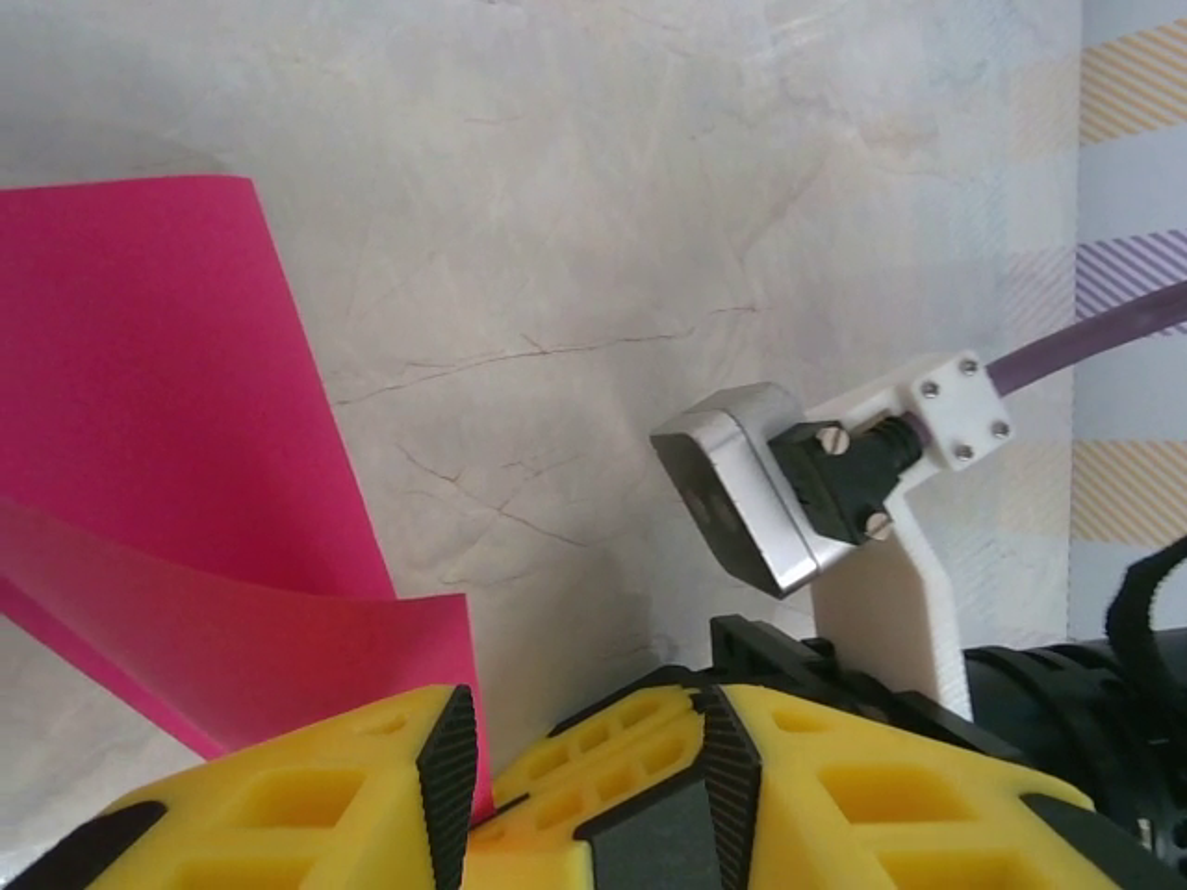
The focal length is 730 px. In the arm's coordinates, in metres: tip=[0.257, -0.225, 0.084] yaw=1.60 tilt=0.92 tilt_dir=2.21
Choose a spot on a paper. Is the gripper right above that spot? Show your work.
Paper: at (191, 551)
Where the gripper would land: (326, 638)
Gap right in the picture ≈ -0.024 m
Gap up in the picture ≈ 0.019 m
Picture right, in the arm's axes = (cos(yaw), sin(yaw)) = (cos(1.60), sin(1.60)) = (-0.029, 1.000)
Picture up, in the arm's axes = (-sin(yaw), cos(yaw)) = (-1.000, -0.029)
Move = gap right · picture right + gap up · picture up = -0.024 · (-0.029, 1.000) + 0.019 · (-1.000, -0.029) = (-0.018, -0.025) m
New position = tip + move = (0.257, -0.225) + (-0.018, -0.025) = (0.239, -0.250) m
Distance to move = √((-0.018)² + (-0.025)²) = 0.031 m
Lined up (within 0.02 m)? 0.031 ≥ 0.02, so no
